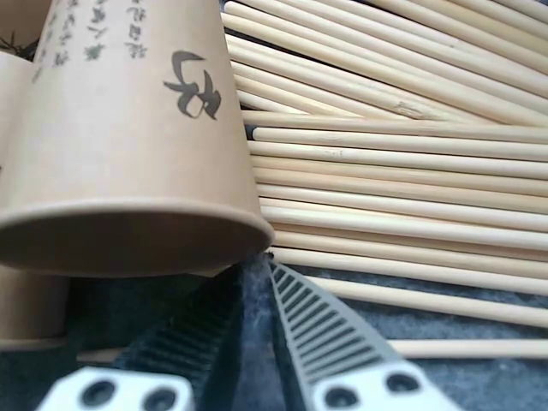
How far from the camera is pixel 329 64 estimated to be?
0.501 feet

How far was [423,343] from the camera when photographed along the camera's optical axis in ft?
0.411

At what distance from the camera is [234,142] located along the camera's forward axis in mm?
101

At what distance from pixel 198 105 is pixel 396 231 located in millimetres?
78

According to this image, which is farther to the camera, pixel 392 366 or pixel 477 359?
pixel 477 359

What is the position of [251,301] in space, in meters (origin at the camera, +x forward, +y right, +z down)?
(0.118, -0.007, 0.030)

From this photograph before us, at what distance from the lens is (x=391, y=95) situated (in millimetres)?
142

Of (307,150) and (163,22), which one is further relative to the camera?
(307,150)

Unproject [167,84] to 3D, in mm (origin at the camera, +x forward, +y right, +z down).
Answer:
(92, -25, -29)

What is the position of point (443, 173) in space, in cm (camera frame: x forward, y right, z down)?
(13.4, 5.9, -1.1)

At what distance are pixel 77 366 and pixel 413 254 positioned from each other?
13.2 centimetres

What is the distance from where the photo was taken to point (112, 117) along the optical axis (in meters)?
0.085

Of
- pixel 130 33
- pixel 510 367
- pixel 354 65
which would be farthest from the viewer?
pixel 354 65

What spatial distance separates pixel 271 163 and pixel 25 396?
131 millimetres

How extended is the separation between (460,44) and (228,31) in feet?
0.298

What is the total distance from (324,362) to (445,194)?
0.079m

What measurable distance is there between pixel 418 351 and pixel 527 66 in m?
0.107

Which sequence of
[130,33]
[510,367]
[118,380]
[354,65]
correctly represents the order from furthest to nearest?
[354,65] → [510,367] → [130,33] → [118,380]

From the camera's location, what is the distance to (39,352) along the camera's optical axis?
15.2 centimetres

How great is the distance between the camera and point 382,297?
13.0 centimetres

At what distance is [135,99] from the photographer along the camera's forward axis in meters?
0.088

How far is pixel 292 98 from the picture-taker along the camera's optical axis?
0.147 m

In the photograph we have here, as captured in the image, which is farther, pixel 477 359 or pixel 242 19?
pixel 242 19
